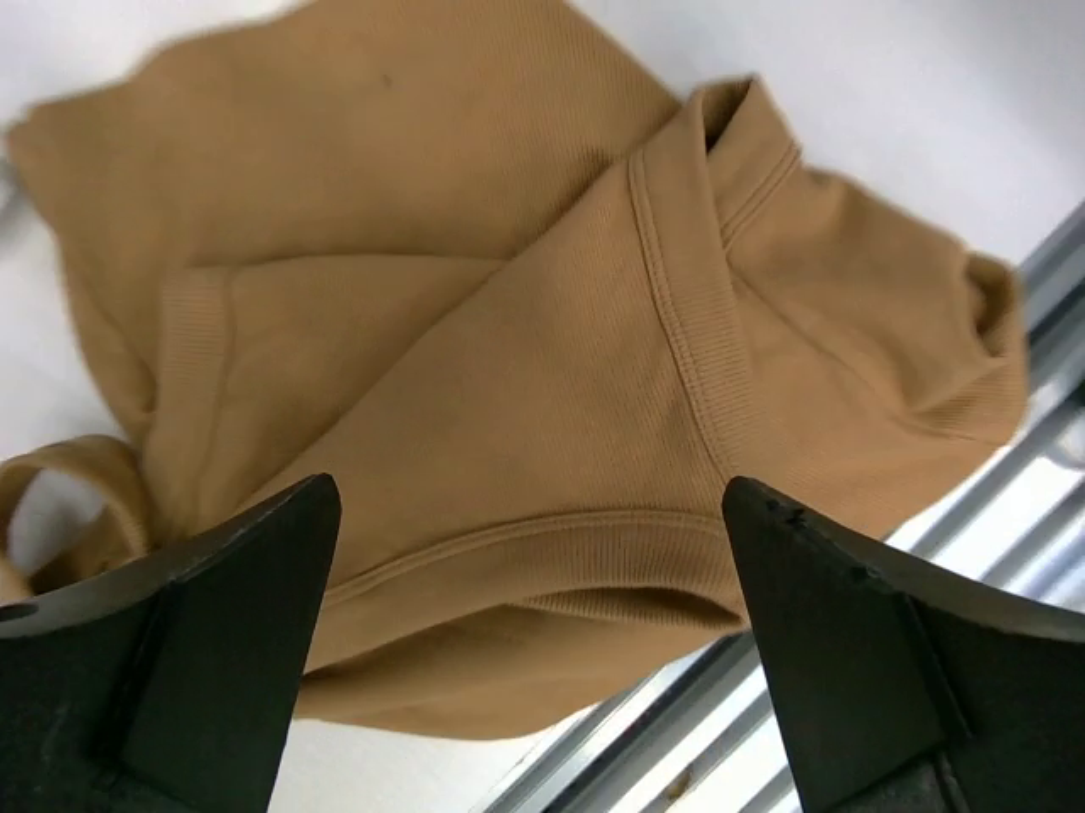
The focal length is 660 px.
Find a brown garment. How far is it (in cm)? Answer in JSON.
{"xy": [419, 249], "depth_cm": 21.6}
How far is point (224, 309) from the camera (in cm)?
20.5
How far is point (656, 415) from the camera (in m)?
0.199
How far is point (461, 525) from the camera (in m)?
0.203
